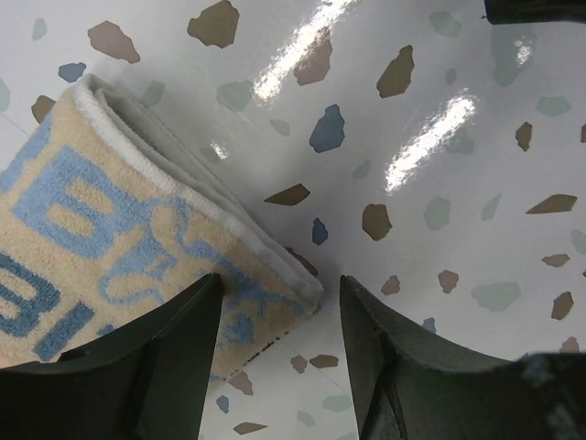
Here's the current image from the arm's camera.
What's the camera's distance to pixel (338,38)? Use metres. 0.128
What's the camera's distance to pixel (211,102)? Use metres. 0.139
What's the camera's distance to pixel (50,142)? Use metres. 0.122
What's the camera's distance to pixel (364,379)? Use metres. 0.096
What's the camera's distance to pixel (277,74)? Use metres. 0.134
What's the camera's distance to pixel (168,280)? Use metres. 0.146
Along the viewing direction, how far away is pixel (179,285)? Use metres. 0.147
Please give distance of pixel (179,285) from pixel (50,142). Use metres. 0.069
